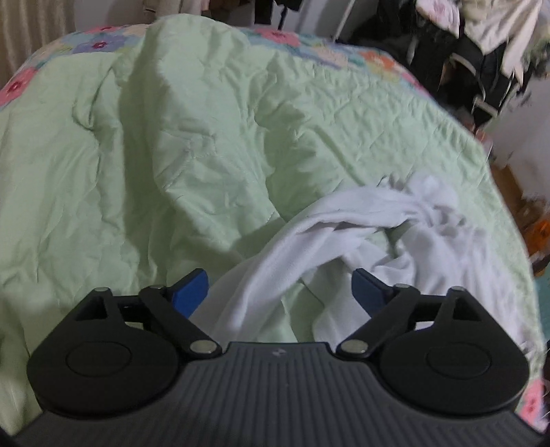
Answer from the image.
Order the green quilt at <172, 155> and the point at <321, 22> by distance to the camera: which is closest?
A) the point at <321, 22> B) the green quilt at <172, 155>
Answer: B
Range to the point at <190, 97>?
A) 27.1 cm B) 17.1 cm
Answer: A
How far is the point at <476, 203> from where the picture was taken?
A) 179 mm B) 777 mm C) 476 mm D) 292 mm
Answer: C
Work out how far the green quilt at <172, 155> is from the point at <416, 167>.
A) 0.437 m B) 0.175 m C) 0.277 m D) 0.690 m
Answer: A
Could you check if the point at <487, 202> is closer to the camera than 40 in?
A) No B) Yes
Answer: B
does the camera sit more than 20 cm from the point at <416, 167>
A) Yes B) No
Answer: A
